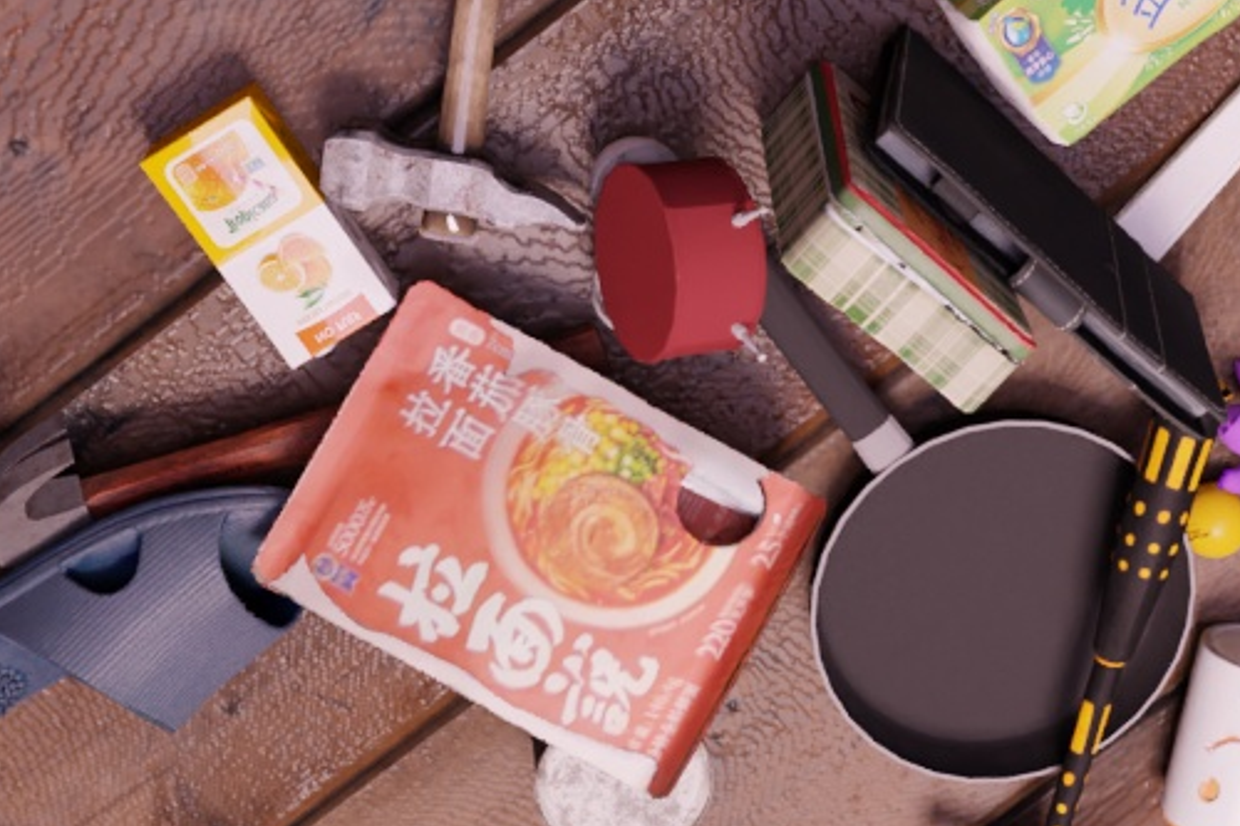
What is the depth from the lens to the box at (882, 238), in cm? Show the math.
Edge pixels: (769, 107), (986, 402)
Actual span across the view ~ 16.6 cm
Apparent span = sqrt((986 - 769)**2 + (402 - 107)**2) = 366 px
Focal length ~ 2280 px
Depth = focal length * actual span / apparent span = 2280 * 16.6 / 366 = 103.4 cm
